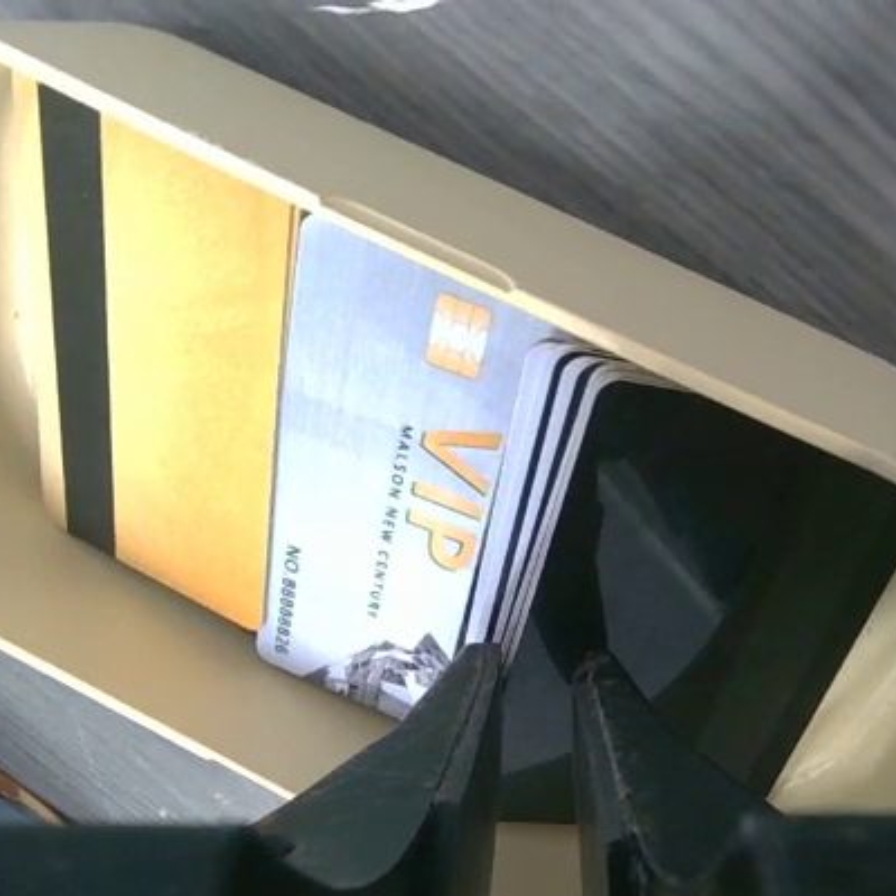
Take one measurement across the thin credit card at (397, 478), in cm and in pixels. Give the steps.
Actual size ≈ 3.6 cm
Edge pixels: (277, 441), (489, 506)
Apparent size = √((489 − 277)² + (506 − 441)²) = 222 px
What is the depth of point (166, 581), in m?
0.181
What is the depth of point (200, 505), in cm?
16.7
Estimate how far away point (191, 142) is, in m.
0.120
